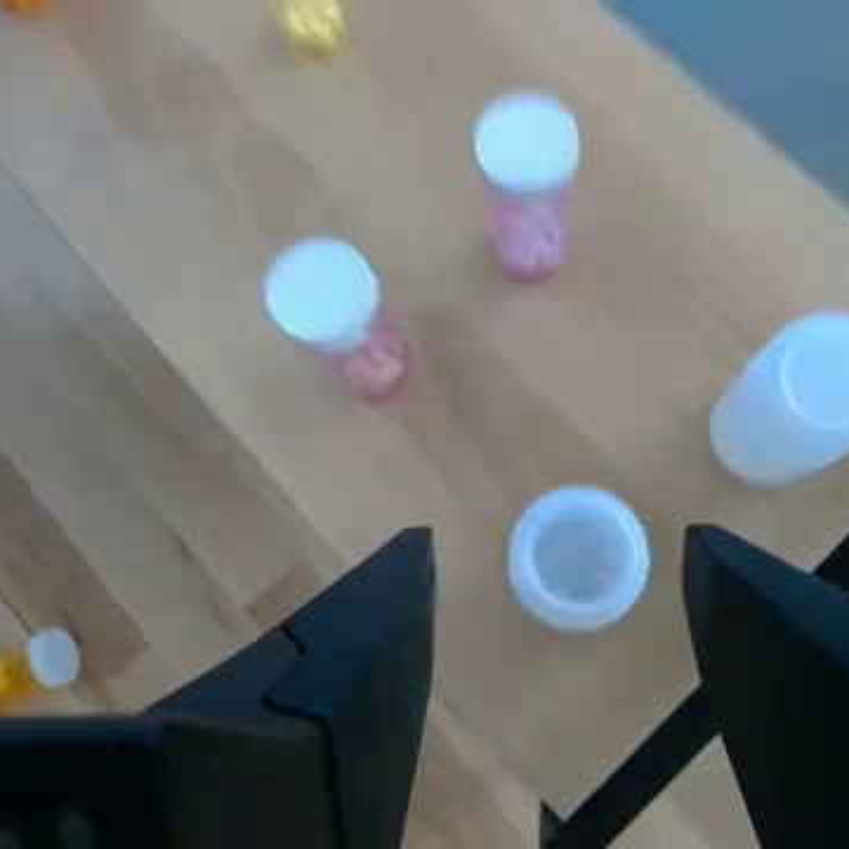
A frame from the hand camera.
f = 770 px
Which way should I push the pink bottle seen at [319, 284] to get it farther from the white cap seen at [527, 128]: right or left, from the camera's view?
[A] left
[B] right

A

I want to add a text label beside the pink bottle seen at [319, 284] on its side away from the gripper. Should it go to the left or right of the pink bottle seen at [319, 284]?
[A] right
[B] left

B

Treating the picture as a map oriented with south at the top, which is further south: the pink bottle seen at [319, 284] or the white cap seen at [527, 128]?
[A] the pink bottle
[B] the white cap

B

